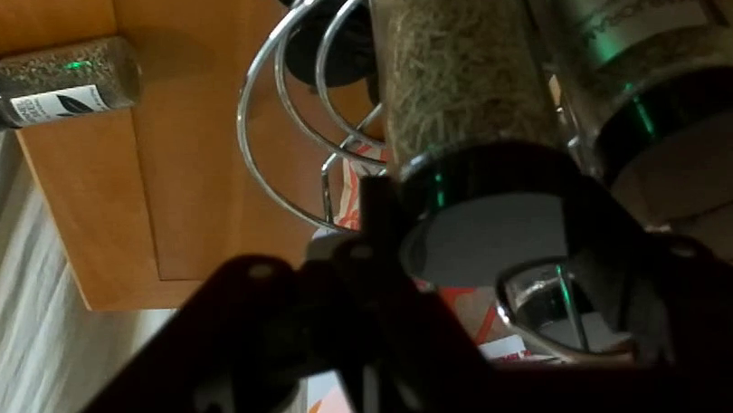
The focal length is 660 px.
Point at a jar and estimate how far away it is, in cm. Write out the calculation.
Location: (37, 87)
Endpoints: (47, 49), (61, 119)
Size in pixels = sqrt((61 - 47)**2 + (119 - 49)**2) = 71 px
Actual size ~ 4.4 cm
Distance from the camera = focal length * actual size / size in pixels = 660 * 4.4 / 71 = 40.9 cm
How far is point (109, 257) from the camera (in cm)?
66.5
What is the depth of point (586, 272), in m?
0.150
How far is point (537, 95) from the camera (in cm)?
15.9
